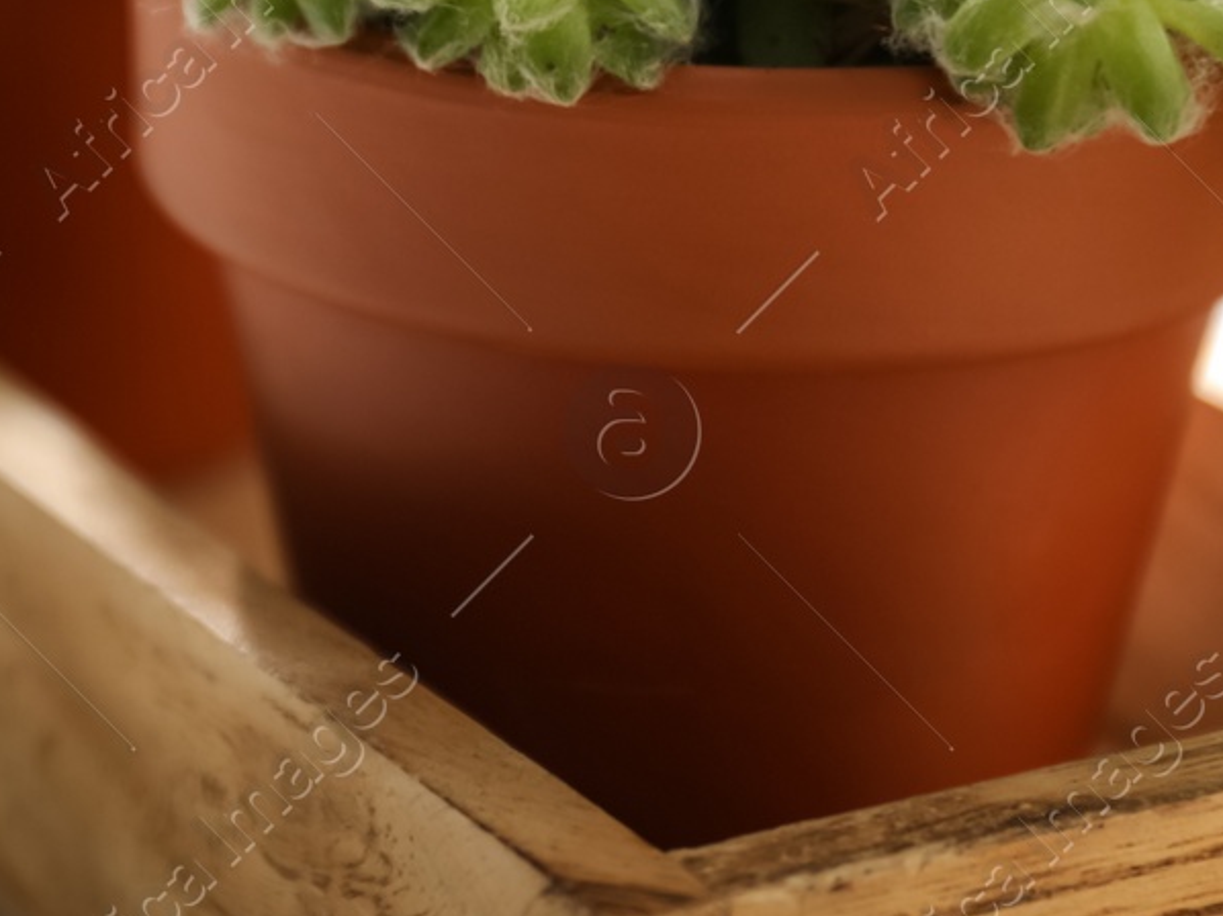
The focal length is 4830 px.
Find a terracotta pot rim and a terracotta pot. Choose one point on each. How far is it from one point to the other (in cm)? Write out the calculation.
Terracotta pot rim: pixel (669, 93), depth ~ 36.2 cm
Terracotta pot: pixel (714, 395), depth ~ 37.5 cm
Offset in the image plane ~ 2.4 cm
Depth offset = 37.5 - 36.2 = 1.3 cm
Total distance = sqrt(offset in the image plane**2 + depth offset**2) = sqrt(2.4**2 + 1.3**2) = 2.7 cm
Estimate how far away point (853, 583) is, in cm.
38.3
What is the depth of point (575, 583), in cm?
38.6
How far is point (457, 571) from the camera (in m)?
0.393
